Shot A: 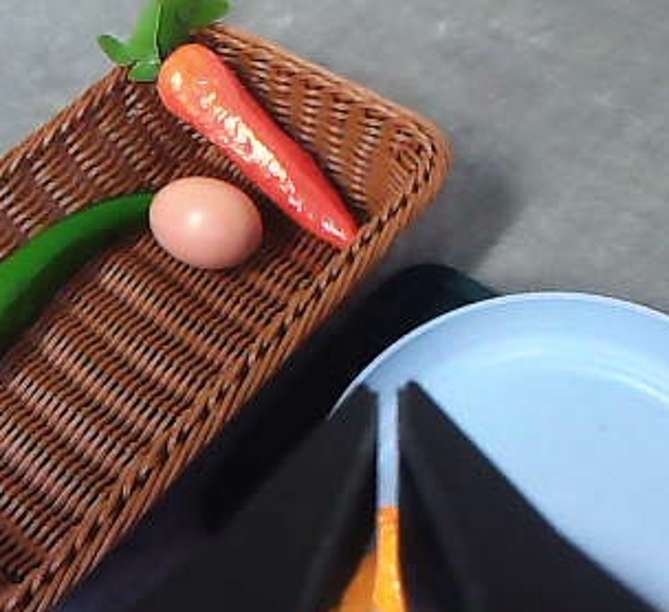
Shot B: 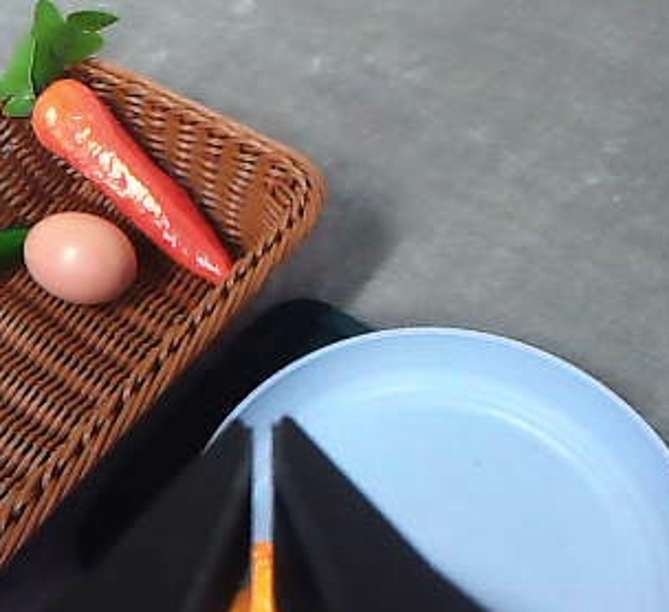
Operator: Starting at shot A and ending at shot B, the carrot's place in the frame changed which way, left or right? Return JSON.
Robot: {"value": "left"}
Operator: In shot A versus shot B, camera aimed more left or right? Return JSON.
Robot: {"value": "left"}
